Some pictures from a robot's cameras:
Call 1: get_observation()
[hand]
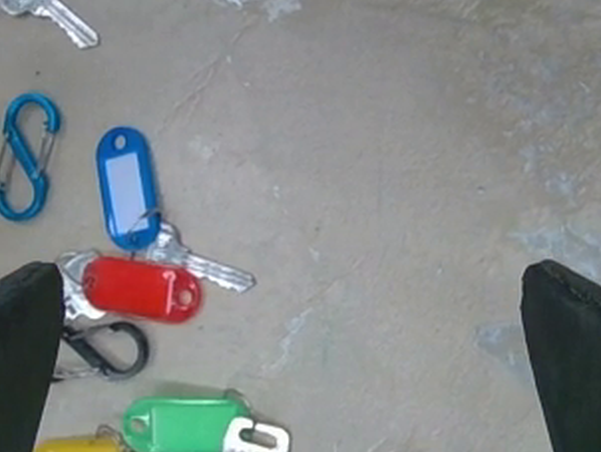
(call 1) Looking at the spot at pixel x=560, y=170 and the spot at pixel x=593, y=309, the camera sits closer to the spot at pixel x=593, y=309.
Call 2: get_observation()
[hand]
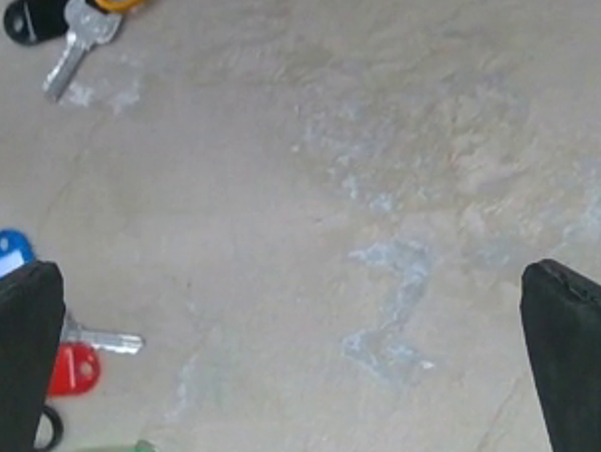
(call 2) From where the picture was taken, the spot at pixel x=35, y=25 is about 34.1 centimetres away.
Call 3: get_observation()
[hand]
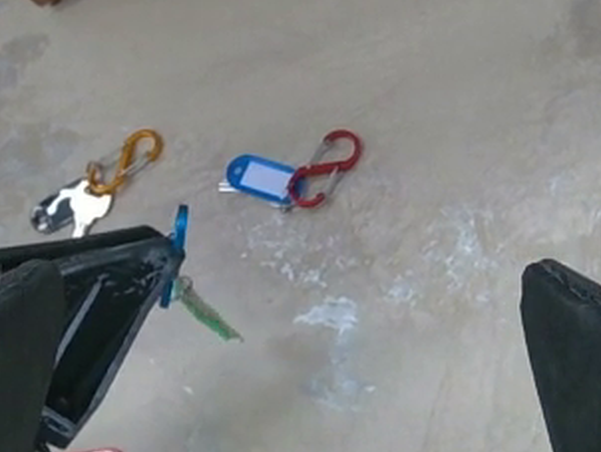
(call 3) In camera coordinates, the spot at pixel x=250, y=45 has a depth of 48.0 centimetres.
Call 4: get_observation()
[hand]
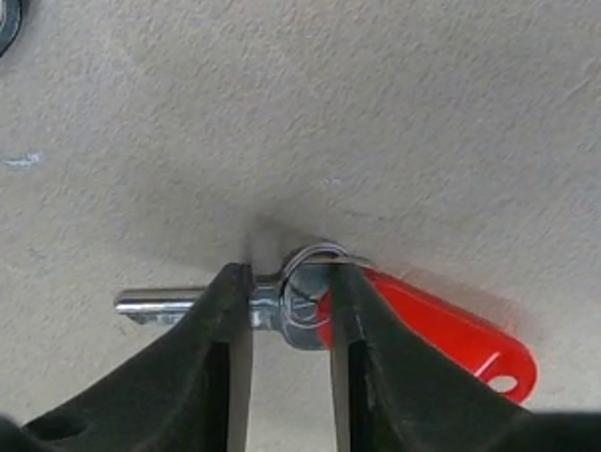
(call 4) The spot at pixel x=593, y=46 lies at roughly 13.2 centimetres from the camera.
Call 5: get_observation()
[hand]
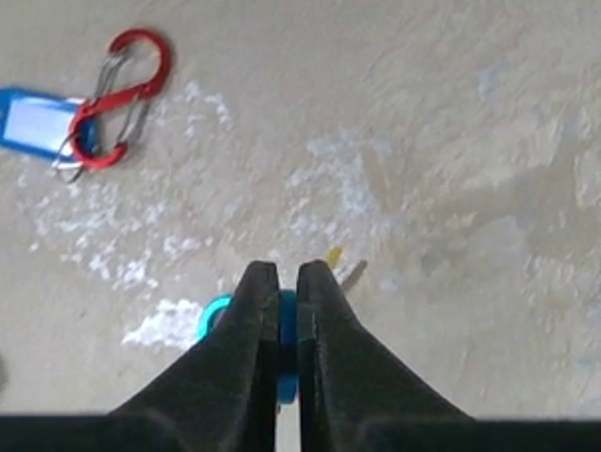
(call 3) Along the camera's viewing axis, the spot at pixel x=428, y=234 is 41.3 centimetres out.
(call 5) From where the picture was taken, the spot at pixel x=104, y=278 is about 28.0 centimetres away.
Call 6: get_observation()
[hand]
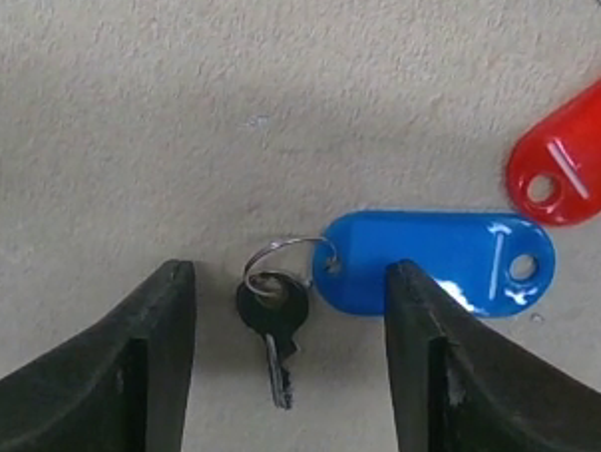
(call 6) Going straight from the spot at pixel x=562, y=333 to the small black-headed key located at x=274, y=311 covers 6.1 centimetres.
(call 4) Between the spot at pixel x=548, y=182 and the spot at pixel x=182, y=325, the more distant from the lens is the spot at pixel x=548, y=182.
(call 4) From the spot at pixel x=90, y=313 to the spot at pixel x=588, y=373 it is 11.0 centimetres.
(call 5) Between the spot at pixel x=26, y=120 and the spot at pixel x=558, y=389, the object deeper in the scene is the spot at pixel x=26, y=120.
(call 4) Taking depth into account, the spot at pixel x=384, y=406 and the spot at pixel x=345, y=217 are 7.1 centimetres apart.
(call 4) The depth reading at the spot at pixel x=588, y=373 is 17.7 centimetres.
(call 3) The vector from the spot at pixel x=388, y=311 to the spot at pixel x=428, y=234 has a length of 4.6 centimetres.
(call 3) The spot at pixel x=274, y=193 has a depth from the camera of 44.1 centimetres.
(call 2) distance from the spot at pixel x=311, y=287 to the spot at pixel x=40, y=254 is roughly 12.0 centimetres
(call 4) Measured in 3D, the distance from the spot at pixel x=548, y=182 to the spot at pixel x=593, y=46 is 2.7 centimetres.
